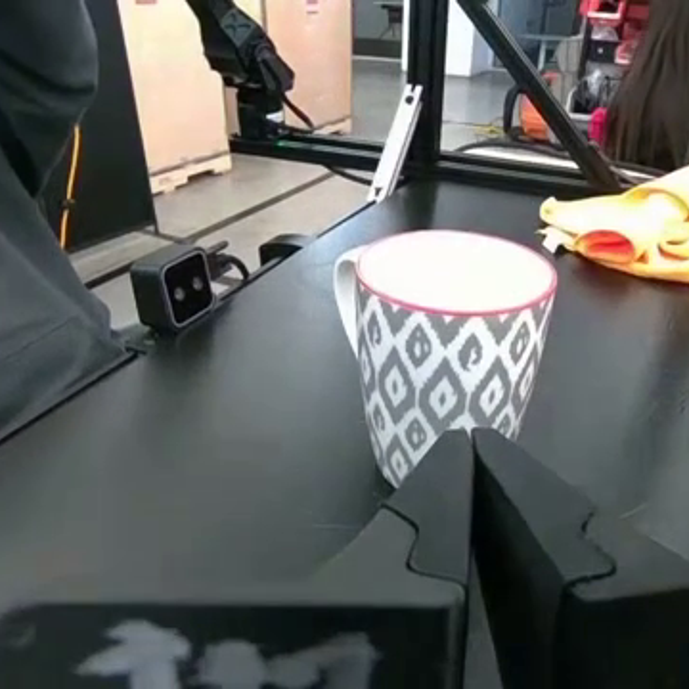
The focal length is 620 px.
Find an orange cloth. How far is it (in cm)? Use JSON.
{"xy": [657, 232], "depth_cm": 53.6}
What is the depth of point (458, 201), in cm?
68.1
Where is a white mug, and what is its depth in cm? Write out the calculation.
Position in the image: (444, 293)
Endpoints: (361, 369), (547, 323)
Apparent size = √((547 − 361)² + (369 − 323)²) = 192 px
Real size ≈ 7.9 cm
Depth = focal length × real size ÷ apparent size = 620 × 7.9 ÷ 192 = 25.5 cm
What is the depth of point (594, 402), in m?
0.365
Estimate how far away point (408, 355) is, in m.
0.241
